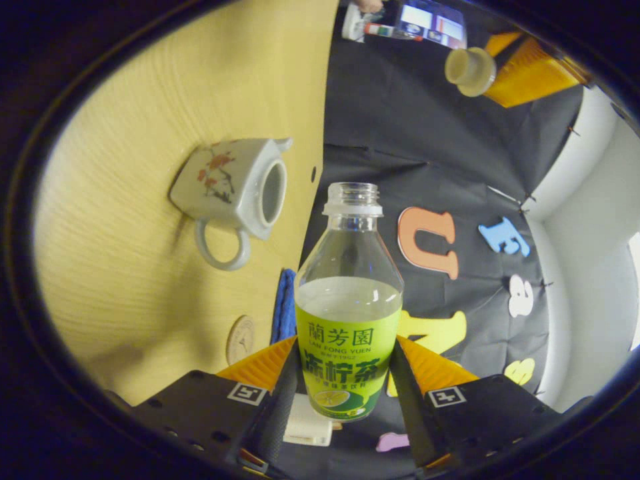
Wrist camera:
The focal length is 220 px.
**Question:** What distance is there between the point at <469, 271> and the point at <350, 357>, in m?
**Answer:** Estimated: 0.899 m.

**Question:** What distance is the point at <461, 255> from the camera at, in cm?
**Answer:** The camera is 78.5 cm from the point at <461, 255>.

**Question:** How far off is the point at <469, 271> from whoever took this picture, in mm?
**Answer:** Roughly 746 mm from the viewpoint.

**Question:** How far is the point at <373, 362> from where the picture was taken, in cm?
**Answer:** It's about 10.1 cm away.

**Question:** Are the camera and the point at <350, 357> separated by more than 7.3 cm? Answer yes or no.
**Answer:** Yes.

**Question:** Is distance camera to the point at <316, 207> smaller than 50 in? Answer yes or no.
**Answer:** Yes.

